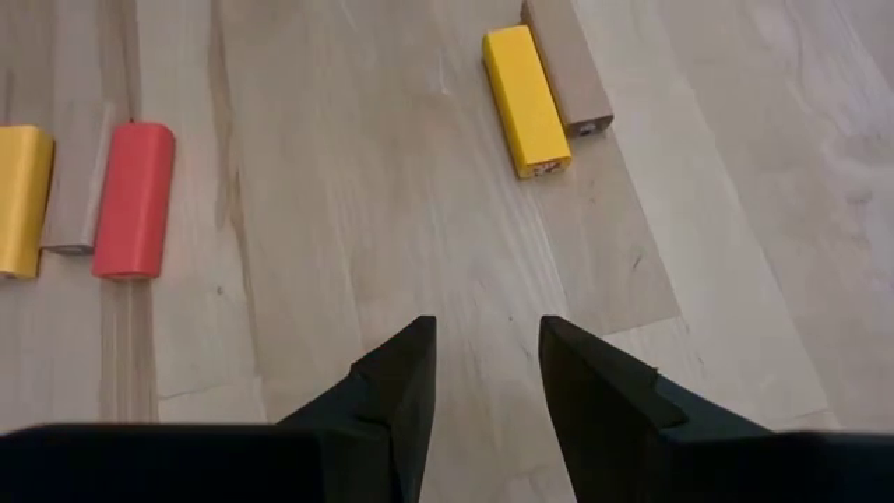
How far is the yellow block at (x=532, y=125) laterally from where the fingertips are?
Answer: 2.8 centimeters right
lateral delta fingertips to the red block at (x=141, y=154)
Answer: 15.7 centimeters left
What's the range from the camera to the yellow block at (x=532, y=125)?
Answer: 21.0 centimeters
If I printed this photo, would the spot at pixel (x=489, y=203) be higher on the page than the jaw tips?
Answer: yes
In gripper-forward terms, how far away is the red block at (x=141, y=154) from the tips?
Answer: 11.9 centimeters
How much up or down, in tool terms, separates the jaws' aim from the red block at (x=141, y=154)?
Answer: 2.5 centimeters up
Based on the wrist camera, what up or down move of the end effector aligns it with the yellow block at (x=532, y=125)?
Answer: 3.8 centimeters up
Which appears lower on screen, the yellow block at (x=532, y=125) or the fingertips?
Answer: the fingertips
